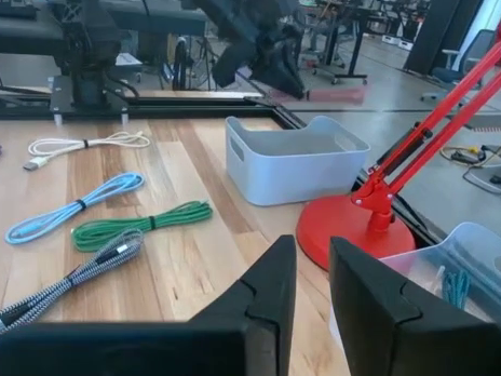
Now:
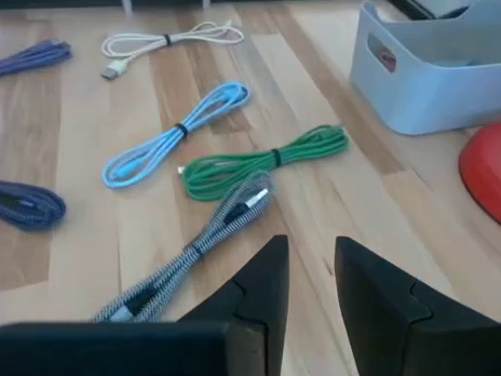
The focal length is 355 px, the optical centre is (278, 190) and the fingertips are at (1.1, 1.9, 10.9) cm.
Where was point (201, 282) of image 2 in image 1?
[69, 303]
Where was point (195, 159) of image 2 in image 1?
[85, 222]
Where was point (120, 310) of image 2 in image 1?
out of view
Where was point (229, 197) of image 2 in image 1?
[104, 246]
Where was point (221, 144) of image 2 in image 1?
[112, 214]
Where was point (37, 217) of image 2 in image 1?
out of view
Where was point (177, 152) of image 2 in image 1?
[74, 219]
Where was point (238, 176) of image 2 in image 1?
[117, 234]
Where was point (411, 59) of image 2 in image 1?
[249, 151]
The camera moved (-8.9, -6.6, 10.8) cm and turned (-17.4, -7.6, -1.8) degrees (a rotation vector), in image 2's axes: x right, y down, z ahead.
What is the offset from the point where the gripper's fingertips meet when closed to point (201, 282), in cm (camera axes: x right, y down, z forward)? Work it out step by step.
Same point in image 1: (69, 303)
Lens distortion: small
With the camera's turn undone = (69, 303) rotated by (17.4, 7.6, 1.8) degrees = (134, 183)
Shift in y = 183 - 282 = -99 px
Pixels from centre = 183 - 190 = -7 px
Depth = (focal length * move down - pixels from centre * move ahead) / shift = (355 * (-6.6) - (-7) * 10.8) / (-99) = (-2343 - (-75.6)) / (-99) = -2267.4 / (-99) = 22.9 cm
Right of the camera = (x - centre x) * depth / focal length = (201 - 278) * 22.9 / 355 = -5.0 cm
Down from the camera = (y - centre y) * depth / focal length = (282 - 190) * 22.9 / 355 = 5.9 cm
Offset = (right, down, depth) - fingertips = (-5.0, 5.9, 22.9) - (1.1, 1.9, 10.9) = (-6.1, 4.0, 12.0) cm
Would the fingertips close on that exact spot? no
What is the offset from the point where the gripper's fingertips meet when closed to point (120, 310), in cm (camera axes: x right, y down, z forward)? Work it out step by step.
Same point in image 1: out of view, so can't triangulate
Depth ≈ 20.6 cm
Right of the camera = (x - centre x) * depth / focal length = (120 - 278) * 20.6 / 355 = -9.2 cm
Down from the camera = (y - centre y) * depth / focal length = (310 - 190) * 20.6 / 355 = 7.0 cm
Offset = (right, down, depth) - fingertips = (-9.2, 7.0, 20.6) - (1.1, 1.9, 10.9) = (-10.3, 5.1, 9.7) cm
Would the fingertips close on that exact spot? no
